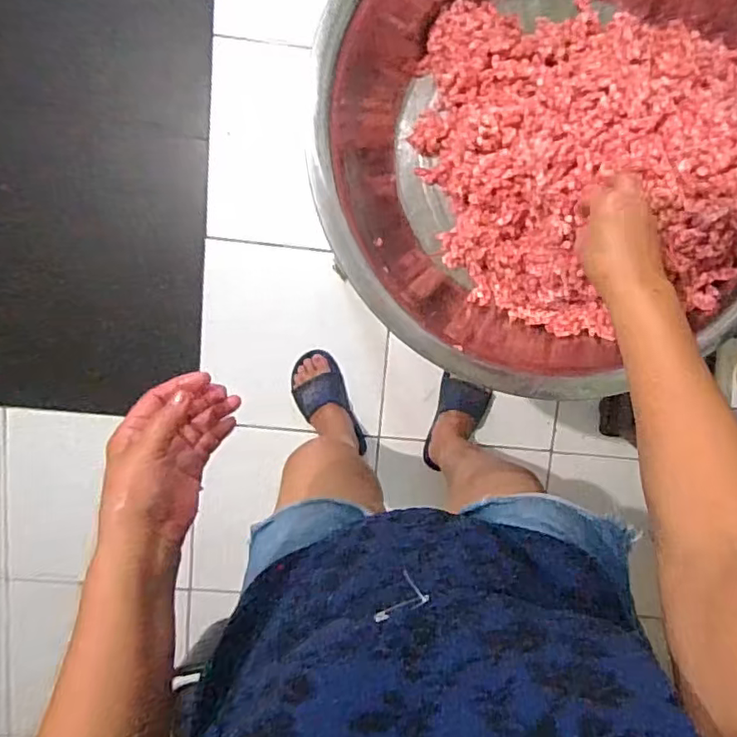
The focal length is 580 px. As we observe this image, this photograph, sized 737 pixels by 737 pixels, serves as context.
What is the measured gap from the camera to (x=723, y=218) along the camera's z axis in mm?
573

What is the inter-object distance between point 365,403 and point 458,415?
0.215 meters

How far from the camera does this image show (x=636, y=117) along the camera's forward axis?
2.008 ft

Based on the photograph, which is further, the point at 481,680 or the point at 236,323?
the point at 236,323

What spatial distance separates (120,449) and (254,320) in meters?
0.849

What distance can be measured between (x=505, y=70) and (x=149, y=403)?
56.9cm

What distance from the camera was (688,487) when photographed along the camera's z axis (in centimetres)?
36.2

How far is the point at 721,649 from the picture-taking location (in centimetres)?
28.3

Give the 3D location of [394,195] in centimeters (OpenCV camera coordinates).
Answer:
(4.2, -23.5, 79.2)

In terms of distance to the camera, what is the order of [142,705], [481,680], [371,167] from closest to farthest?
[481,680] < [142,705] < [371,167]

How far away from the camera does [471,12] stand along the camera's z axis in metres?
0.724

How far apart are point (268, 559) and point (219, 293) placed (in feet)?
2.544

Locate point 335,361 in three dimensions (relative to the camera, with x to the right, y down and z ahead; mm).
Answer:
(-58, -16, 1294)

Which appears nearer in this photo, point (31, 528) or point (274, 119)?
point (274, 119)

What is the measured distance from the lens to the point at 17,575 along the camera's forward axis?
1493mm

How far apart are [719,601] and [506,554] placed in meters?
0.219

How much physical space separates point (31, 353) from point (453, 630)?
156.3 cm

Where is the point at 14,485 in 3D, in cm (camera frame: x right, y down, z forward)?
(-76.2, 25.9, 146.0)

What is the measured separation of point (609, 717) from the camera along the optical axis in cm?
24.6

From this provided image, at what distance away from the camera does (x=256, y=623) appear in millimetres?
515

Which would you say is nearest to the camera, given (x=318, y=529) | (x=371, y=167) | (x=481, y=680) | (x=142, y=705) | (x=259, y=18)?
(x=481, y=680)

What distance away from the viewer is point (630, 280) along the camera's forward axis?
0.444 meters

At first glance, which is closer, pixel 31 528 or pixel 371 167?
pixel 371 167
